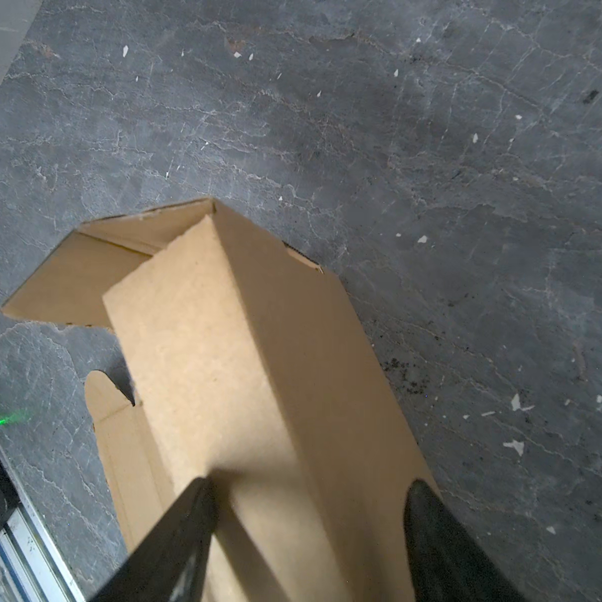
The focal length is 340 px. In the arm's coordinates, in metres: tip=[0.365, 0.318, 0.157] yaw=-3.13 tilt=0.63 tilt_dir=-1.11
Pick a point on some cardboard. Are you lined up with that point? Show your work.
Cardboard: at (269, 408)
Spot straight below the gripper: (307, 494)
Error right in the picture ≈ -0.006 m
Error up in the picture ≈ 0.024 m
Picture right, in the arm's axes = (cos(yaw), sin(yaw)) = (cos(-3.13), sin(-3.13)) = (-1.000, -0.012)
Picture up, in the arm's axes = (-sin(yaw), cos(yaw)) = (0.012, -1.000)
Move = error right × picture right + error up × picture up = -0.006 × (-1.000, -0.012) + 0.024 × (0.012, -1.000) = (0.006, -0.024) m
New position = tip + move = (0.365, 0.318) + (0.006, -0.024) = (0.371, 0.294) m
Length of the move = √(0.006² + (-0.024)²) = 0.025 m
Lined up (within 0.02 m)? 0.025 ≥ 0.02, so no
